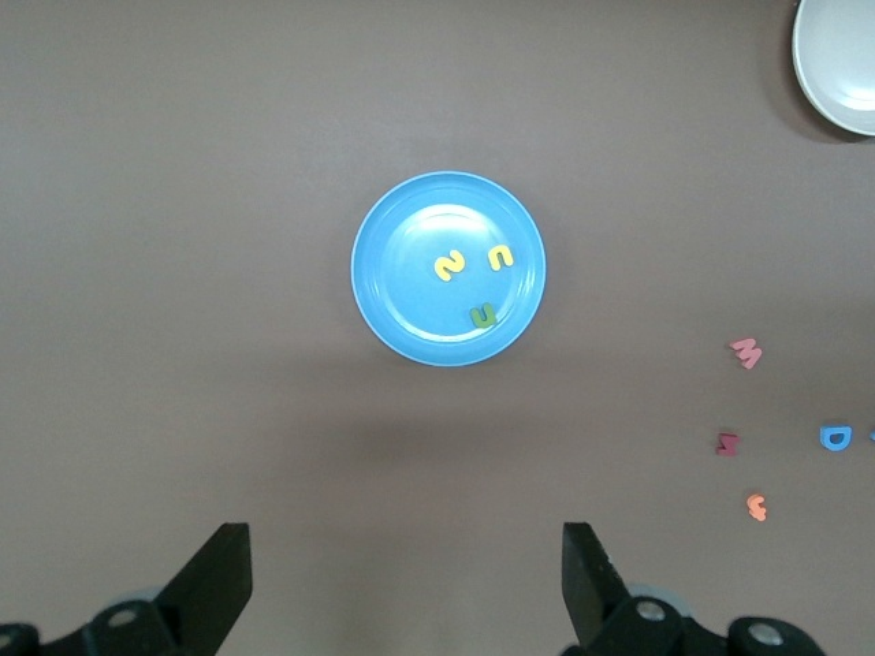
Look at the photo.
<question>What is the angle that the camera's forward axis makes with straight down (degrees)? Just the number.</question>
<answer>9</answer>
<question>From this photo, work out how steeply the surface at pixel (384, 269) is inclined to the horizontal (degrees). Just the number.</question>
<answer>16</answer>
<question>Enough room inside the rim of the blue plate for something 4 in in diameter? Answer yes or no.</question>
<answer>yes</answer>
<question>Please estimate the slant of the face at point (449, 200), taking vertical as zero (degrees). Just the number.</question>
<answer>75</answer>
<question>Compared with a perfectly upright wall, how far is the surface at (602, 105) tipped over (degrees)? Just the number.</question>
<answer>90</answer>
